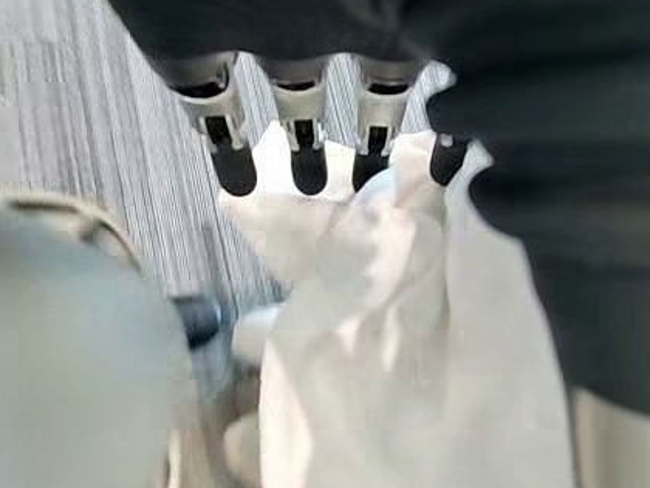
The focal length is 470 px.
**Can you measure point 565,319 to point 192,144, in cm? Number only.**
65

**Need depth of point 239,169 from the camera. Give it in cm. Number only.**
16

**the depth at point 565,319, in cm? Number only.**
8

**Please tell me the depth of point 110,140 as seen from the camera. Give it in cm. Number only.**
62

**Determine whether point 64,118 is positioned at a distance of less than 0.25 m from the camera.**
no

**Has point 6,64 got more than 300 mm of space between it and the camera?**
yes

